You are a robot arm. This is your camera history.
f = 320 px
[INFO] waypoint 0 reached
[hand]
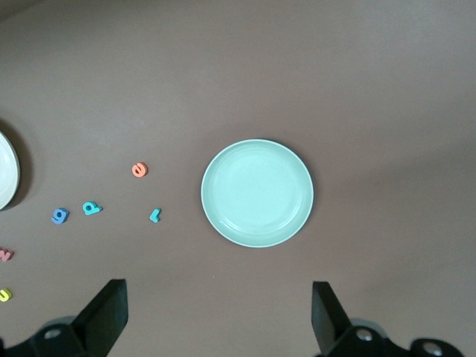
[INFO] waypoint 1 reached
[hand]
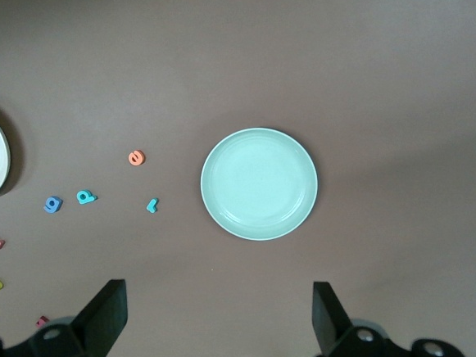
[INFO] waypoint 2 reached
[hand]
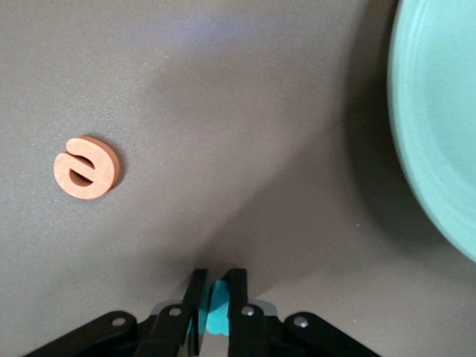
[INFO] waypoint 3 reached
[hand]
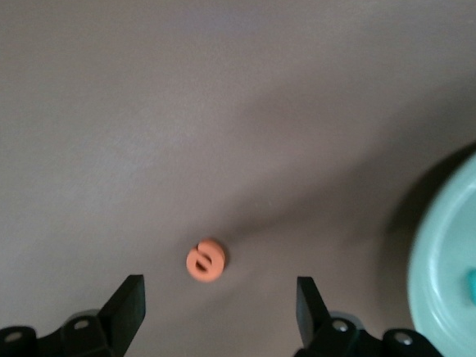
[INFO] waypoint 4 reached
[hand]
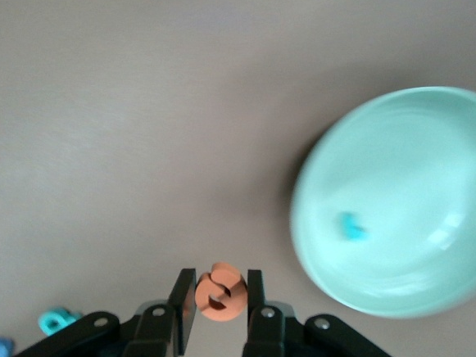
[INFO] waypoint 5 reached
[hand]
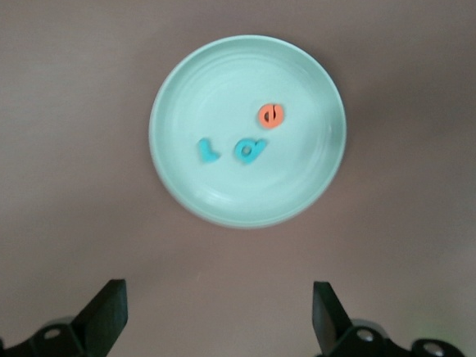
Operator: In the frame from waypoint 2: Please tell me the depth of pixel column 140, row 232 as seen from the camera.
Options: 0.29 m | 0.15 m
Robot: 0.15 m
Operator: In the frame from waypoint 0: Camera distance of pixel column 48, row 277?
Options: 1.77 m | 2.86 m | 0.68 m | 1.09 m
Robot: 0.68 m
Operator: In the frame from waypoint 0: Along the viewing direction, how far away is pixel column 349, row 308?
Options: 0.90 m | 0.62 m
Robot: 0.62 m
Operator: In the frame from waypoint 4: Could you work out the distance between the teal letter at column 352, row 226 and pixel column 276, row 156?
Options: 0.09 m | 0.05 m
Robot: 0.09 m
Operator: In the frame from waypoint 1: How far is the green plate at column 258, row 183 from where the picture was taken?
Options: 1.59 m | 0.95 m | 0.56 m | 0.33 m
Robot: 0.56 m
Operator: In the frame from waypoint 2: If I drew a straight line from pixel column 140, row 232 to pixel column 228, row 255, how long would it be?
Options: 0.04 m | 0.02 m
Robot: 0.04 m
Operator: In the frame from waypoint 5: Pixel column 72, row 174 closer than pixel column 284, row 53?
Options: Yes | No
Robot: No
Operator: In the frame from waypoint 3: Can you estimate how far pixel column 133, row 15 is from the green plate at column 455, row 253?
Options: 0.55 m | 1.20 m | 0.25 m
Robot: 0.25 m
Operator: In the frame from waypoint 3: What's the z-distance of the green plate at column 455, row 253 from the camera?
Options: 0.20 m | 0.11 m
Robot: 0.20 m
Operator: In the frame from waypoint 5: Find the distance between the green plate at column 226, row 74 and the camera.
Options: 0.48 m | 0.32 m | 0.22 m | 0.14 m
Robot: 0.32 m
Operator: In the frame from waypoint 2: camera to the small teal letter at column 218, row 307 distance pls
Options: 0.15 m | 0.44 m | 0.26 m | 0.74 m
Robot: 0.15 m
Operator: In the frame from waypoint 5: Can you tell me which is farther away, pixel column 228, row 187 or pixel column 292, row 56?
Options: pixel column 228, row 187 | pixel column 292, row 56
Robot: pixel column 228, row 187
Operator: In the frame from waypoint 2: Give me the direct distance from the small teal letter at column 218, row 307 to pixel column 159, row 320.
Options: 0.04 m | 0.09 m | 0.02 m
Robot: 0.04 m
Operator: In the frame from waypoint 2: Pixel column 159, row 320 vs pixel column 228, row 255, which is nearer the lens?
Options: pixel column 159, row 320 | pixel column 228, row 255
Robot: pixel column 159, row 320
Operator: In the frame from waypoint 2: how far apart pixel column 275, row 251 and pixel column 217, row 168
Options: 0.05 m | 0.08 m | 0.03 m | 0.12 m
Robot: 0.05 m
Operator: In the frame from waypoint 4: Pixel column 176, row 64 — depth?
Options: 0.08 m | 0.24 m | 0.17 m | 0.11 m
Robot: 0.24 m
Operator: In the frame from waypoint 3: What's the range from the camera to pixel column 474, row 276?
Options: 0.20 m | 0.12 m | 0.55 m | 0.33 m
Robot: 0.20 m
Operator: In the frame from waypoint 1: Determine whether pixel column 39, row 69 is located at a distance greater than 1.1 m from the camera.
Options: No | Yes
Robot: No
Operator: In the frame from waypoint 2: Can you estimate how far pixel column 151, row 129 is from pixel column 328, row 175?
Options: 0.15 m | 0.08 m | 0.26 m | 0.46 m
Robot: 0.08 m
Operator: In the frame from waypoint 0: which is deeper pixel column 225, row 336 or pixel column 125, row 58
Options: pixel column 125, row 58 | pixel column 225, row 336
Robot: pixel column 225, row 336
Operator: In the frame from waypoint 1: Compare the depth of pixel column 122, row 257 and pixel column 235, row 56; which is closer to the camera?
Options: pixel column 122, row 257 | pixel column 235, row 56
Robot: pixel column 235, row 56
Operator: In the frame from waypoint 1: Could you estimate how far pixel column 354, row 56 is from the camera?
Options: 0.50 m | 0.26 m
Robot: 0.50 m
